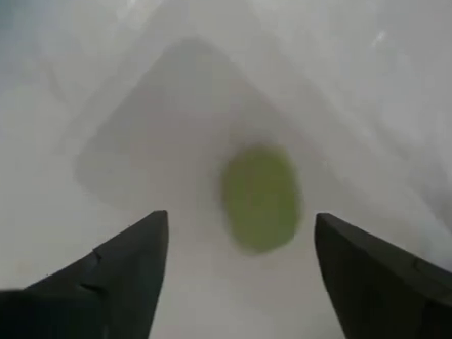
how wide the green fruit is? Report lengths in millimetres. A rough figure will do. Say it as you would aloud.
Forty-seven millimetres.
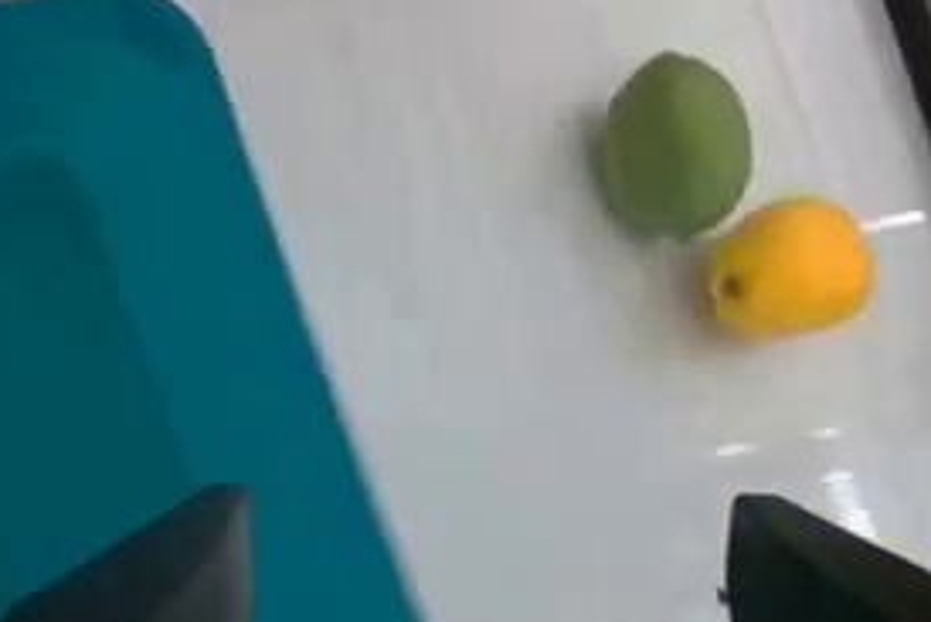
how wide the yellow fruit seen at (793, 263) is? Report lengths in millimetres. A rough figure will do. Say it as you would aloud.
Fifty-four millimetres.
